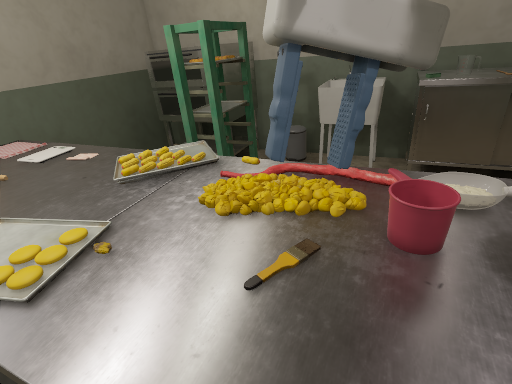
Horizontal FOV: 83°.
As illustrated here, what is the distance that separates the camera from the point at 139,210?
0.900 metres

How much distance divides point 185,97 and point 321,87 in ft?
4.674

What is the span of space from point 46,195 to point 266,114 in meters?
2.905

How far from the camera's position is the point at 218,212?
80.9 centimetres

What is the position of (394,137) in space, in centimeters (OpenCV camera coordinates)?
(151.0, -59.4, 314.1)

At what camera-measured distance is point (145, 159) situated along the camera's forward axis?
3.888ft

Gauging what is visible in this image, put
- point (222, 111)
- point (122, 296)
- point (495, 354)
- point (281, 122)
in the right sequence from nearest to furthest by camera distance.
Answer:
point (281, 122) → point (495, 354) → point (122, 296) → point (222, 111)

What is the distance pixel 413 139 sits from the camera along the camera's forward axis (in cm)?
255.4

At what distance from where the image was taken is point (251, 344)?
46.5 centimetres

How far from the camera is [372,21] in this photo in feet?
0.642

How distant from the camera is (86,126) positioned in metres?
3.157

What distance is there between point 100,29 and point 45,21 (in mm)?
587

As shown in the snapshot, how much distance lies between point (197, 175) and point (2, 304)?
665 mm

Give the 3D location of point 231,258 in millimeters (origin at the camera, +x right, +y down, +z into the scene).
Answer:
(-56, 152, 658)

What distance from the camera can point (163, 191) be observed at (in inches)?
39.68

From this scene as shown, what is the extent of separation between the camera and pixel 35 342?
1.653 feet

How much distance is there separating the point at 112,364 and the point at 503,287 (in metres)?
0.685

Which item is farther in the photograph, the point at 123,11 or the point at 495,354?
the point at 123,11

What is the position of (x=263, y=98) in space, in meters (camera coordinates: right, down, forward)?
(0.093, -1.156, 3.561)

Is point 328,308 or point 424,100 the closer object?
point 328,308

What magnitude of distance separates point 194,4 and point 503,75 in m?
3.158

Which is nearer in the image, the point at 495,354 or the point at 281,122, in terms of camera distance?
the point at 281,122

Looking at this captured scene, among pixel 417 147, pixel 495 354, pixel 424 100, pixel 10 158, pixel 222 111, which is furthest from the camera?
pixel 417 147
